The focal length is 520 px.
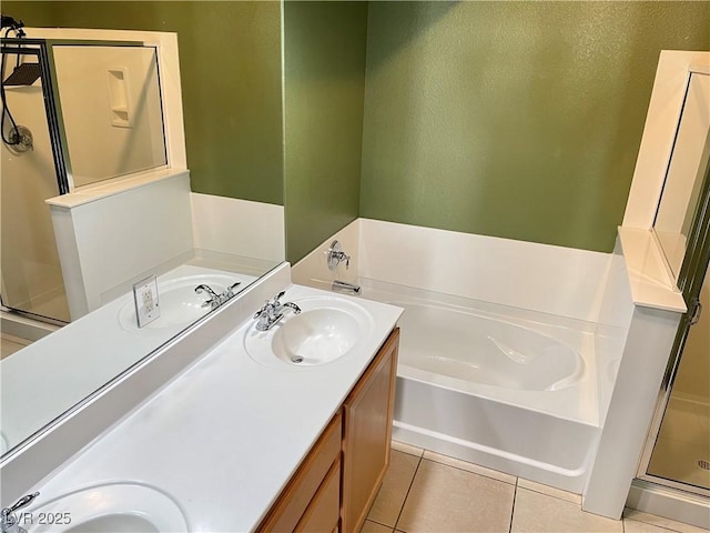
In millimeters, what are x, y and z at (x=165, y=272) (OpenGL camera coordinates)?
(-532, -17, -1460)

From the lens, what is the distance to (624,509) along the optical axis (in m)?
2.05

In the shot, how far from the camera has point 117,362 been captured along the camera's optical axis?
125 cm

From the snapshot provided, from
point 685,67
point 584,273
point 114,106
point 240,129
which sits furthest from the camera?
point 584,273

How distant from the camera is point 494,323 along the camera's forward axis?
268cm

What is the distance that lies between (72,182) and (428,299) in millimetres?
2050

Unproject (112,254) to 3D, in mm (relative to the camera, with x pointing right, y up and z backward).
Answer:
(-593, 29, -1271)

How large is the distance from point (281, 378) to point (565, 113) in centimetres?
175

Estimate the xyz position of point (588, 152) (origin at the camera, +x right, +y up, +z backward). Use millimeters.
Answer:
(1046, 510, -2328)

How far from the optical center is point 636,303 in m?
1.68

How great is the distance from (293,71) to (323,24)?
31cm

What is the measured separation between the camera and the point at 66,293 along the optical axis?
1.16m

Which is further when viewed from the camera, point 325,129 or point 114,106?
point 325,129

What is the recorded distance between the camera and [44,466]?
1.03 metres

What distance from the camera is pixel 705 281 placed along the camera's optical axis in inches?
74.5

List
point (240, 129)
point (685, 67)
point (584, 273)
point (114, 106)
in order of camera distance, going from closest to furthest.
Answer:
point (114, 106) → point (240, 129) → point (685, 67) → point (584, 273)

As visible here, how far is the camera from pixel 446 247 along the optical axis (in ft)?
8.96

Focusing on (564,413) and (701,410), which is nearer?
(564,413)

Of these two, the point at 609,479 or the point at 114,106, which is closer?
the point at 114,106

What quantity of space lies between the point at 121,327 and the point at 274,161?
87 centimetres

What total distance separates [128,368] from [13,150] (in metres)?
0.55

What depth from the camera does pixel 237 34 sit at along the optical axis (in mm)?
1646

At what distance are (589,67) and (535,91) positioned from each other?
23 cm
